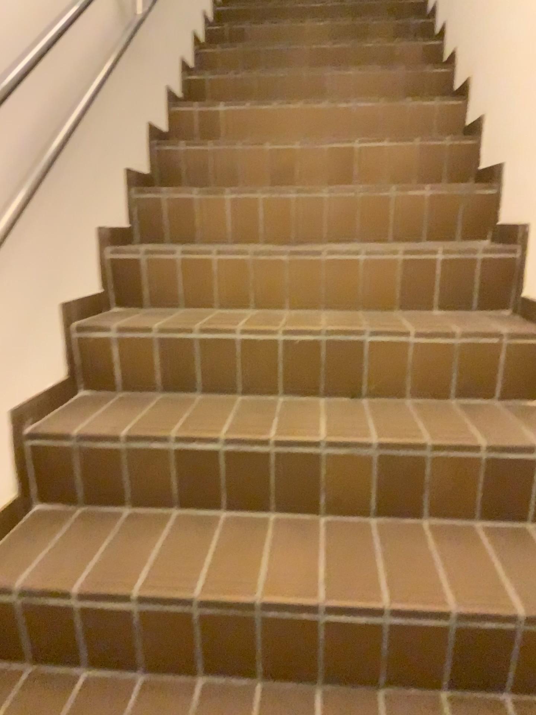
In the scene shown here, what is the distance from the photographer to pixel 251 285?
1771 mm

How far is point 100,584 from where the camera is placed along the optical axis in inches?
41.4

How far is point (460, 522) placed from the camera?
125cm

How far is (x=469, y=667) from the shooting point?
39.9 inches

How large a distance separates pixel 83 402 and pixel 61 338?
0.17 m

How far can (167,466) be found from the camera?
131 cm

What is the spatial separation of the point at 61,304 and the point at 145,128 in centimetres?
91

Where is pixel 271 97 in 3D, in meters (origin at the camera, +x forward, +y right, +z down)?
(2.55, 0.02, -1.07)

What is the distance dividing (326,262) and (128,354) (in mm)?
616

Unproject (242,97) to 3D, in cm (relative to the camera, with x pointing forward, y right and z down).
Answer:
(256, -10, -108)

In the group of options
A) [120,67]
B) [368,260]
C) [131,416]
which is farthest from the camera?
[120,67]

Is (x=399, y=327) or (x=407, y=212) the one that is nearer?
(x=399, y=327)

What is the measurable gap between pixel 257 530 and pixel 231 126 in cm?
173

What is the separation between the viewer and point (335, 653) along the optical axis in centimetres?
104

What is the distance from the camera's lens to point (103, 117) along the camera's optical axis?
5.56 ft

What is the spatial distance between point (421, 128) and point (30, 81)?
1478 mm

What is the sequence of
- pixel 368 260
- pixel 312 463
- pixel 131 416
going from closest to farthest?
pixel 312 463
pixel 131 416
pixel 368 260

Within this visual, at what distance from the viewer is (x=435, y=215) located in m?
1.93

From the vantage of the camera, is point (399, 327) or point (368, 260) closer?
point (399, 327)

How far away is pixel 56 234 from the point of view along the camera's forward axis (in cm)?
141

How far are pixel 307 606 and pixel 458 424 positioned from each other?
1.70 feet

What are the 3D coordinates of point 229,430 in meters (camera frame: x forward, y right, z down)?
(1.29, -0.08, 0.17)
